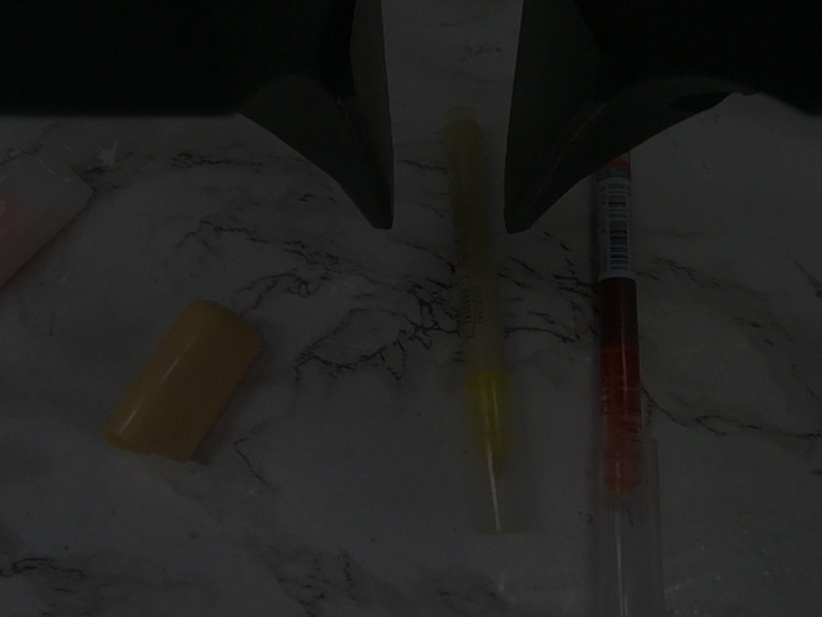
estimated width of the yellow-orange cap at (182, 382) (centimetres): 2.3
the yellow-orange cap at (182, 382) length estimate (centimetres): 4.1
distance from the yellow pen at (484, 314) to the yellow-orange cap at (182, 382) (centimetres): 8.0
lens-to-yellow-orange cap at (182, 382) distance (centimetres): 15.4
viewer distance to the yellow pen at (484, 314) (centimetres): 16.2
